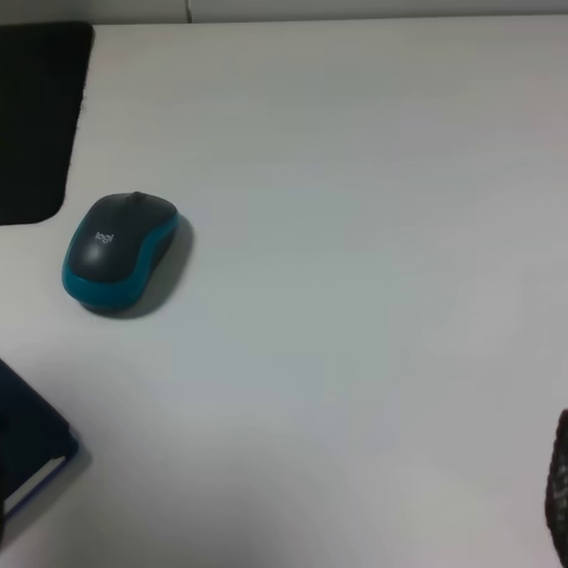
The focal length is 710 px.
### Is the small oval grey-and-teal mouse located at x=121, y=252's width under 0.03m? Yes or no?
No

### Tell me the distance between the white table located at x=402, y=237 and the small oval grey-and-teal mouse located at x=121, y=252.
0.182m

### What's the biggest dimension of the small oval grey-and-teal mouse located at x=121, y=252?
0.084m

